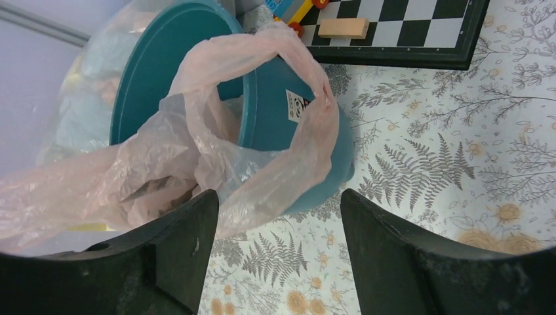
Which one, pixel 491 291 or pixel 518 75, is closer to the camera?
pixel 491 291

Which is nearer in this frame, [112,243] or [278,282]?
[112,243]

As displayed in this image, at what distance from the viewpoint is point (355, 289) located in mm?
426

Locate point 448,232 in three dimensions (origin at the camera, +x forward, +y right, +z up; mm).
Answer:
(359, 214, -92)

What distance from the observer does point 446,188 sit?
0.365m

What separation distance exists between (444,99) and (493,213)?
0.154m

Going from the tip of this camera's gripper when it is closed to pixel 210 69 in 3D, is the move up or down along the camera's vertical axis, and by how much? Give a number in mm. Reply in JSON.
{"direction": "up", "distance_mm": 71}

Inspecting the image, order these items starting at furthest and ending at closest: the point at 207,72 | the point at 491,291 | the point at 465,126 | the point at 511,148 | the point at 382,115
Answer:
the point at 382,115 > the point at 465,126 > the point at 511,148 > the point at 207,72 > the point at 491,291

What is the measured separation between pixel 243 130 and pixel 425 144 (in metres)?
0.285

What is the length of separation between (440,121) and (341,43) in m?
0.184

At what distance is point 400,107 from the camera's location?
1.344 ft

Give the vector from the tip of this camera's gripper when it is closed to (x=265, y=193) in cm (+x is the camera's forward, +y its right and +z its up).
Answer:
(2.9, -0.8, -0.2)

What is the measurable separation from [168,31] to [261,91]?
0.564 feet

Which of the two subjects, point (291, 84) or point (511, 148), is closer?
point (291, 84)

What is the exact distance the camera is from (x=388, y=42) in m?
0.390

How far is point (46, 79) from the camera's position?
65.1 cm

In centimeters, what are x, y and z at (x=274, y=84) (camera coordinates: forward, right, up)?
(25.0, -0.6, 6.7)

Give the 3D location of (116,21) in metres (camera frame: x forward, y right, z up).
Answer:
(0.479, -0.281, 0.237)

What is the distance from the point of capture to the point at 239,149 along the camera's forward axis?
19.8 centimetres

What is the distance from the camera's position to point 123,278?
0.202ft

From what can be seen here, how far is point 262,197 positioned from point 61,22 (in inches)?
30.30

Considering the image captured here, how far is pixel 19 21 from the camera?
61.1cm

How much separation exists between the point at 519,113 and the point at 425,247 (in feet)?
1.175

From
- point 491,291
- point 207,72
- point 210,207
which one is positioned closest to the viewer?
point 491,291

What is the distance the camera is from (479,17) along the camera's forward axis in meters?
0.329

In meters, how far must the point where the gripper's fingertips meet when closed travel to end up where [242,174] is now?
0.051

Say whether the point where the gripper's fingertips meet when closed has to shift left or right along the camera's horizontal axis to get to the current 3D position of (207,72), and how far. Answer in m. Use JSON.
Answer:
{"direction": "left", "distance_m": 0.042}
